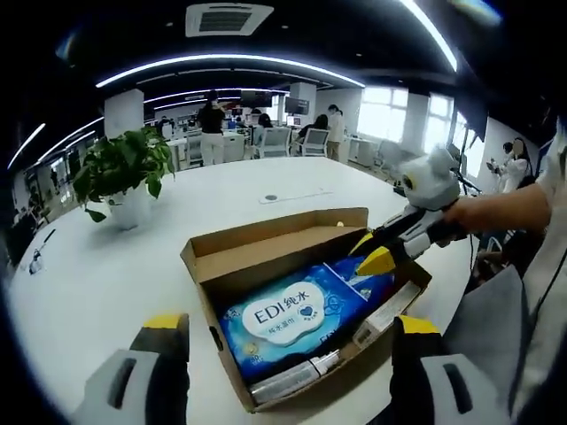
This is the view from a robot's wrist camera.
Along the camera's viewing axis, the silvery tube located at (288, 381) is 156mm out.
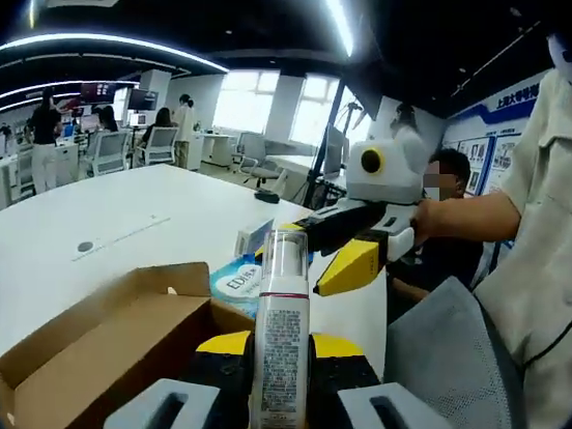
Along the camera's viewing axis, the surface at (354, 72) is 715mm out.
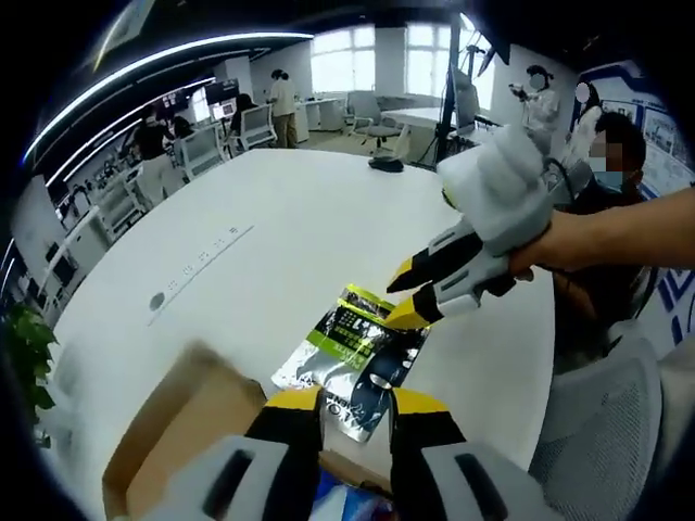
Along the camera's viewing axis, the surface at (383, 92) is 3086mm out.
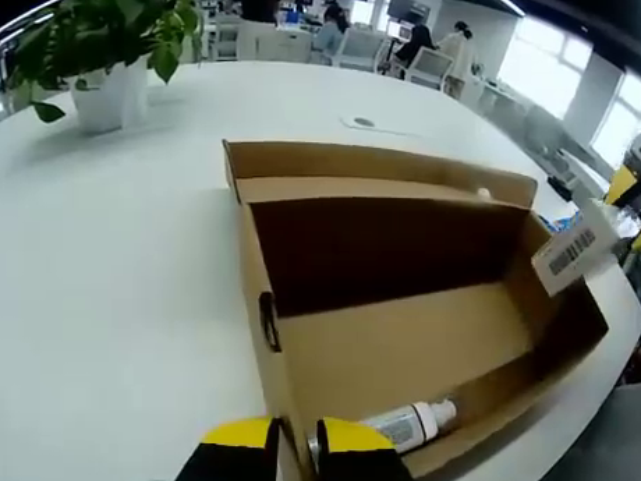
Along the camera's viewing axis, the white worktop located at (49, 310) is 168mm out.
